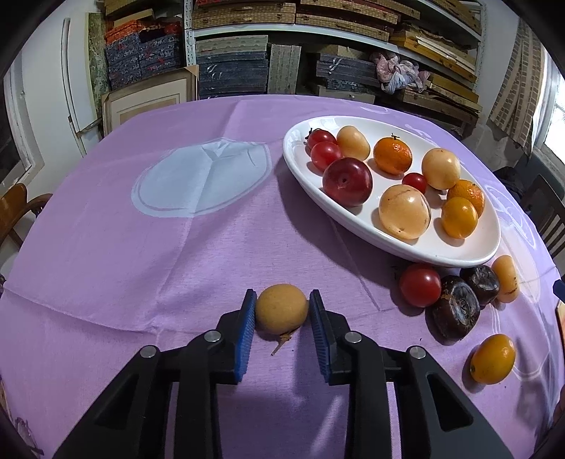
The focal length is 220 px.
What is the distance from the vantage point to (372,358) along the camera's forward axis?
6.5 centimetres

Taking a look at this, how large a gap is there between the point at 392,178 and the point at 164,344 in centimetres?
26.5

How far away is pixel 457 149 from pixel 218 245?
59.9 centimetres

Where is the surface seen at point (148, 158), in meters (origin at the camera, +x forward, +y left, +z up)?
(0.253, 0.196, 0.119)

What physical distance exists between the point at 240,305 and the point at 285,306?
37mm

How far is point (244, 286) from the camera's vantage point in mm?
138

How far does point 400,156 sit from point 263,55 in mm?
1153

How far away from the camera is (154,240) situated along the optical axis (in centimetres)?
15.9

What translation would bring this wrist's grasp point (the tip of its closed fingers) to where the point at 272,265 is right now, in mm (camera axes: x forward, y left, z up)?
(20, 8, 18)

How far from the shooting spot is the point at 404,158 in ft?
0.659

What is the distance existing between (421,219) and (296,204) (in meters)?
0.107

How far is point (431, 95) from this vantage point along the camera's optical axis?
2.871 ft

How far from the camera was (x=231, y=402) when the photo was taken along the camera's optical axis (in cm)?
9.1

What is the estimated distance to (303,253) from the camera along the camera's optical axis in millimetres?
158

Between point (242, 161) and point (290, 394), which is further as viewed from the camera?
point (242, 161)

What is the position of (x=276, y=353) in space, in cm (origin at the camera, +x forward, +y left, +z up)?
(11.2, 0.4, -6.4)

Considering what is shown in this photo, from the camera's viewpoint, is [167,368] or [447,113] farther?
[447,113]

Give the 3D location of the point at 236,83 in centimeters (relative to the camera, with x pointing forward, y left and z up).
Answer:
(97.1, 26.9, 89.2)

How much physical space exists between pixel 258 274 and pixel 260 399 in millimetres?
81

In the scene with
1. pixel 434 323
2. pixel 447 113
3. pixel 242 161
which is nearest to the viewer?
pixel 434 323

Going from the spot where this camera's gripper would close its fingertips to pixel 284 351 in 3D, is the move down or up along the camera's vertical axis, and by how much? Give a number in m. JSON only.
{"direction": "down", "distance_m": 0.028}

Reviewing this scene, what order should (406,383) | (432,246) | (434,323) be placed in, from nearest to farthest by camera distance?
(406,383)
(434,323)
(432,246)

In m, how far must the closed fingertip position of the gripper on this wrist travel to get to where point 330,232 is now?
0.070

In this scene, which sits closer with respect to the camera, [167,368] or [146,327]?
[167,368]

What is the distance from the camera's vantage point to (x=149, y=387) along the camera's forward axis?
0.047 meters

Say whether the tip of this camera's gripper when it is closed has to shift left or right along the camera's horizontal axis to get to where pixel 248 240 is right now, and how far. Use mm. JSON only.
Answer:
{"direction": "left", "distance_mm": 27}

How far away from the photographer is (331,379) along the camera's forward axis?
6.5 centimetres
